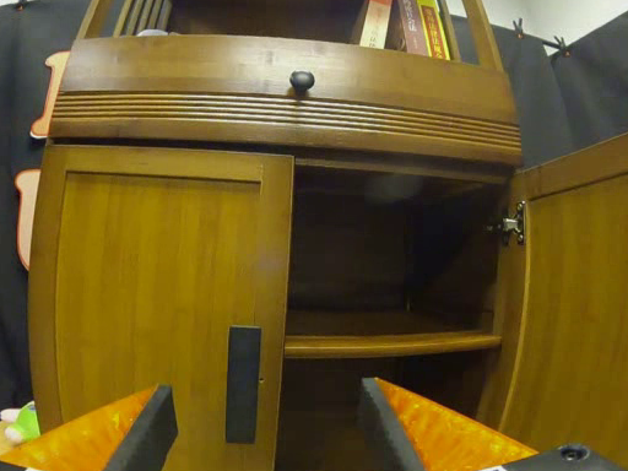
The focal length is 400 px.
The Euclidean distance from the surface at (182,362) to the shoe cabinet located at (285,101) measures 12.7 inches.
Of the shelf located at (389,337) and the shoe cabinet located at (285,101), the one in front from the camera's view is the shoe cabinet.
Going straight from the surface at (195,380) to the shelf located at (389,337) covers 9.0 inches.
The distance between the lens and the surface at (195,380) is 14.0 inches.
